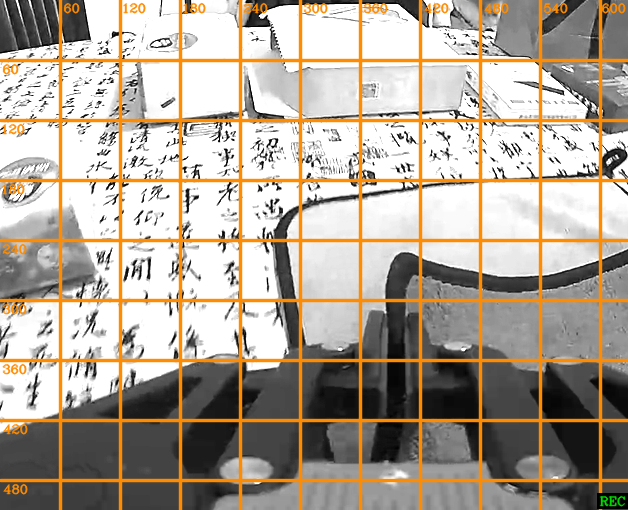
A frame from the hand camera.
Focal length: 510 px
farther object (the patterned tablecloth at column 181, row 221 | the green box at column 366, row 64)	The green box
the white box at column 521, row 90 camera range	46.4 cm
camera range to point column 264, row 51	55.8 cm
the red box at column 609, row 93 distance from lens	44.8 cm
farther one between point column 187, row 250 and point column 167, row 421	Point column 187, row 250
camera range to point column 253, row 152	40.5 cm
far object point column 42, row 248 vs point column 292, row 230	Point column 292, row 230
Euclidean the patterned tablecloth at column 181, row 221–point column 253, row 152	9.8 cm
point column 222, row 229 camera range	33.3 cm
